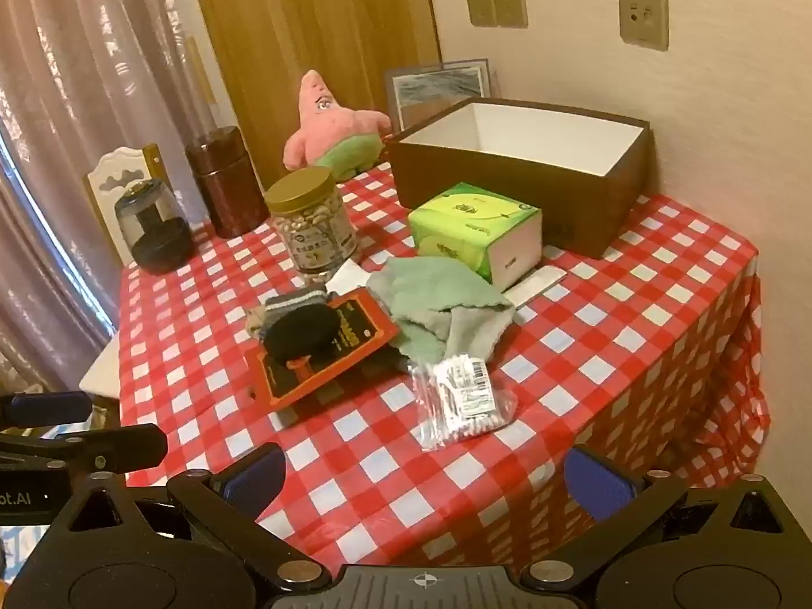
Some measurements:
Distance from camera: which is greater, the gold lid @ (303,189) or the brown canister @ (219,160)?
the brown canister
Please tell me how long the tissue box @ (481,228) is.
16 cm
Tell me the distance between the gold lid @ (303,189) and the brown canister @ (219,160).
28 cm
